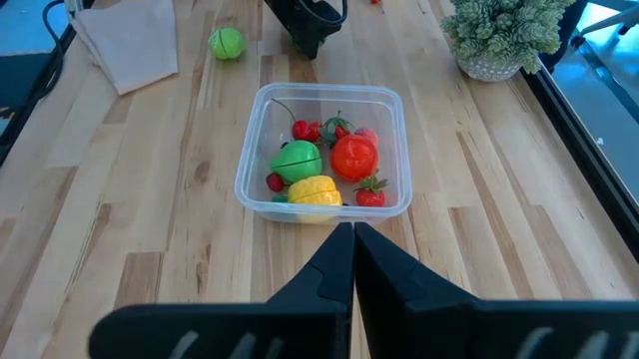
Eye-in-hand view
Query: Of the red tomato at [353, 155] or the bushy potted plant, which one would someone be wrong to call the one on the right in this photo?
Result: the red tomato
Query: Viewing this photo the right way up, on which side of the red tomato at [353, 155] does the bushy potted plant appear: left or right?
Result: right
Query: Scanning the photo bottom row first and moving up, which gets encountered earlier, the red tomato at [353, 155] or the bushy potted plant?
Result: the red tomato
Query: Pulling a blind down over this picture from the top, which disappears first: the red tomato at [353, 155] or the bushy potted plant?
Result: the bushy potted plant
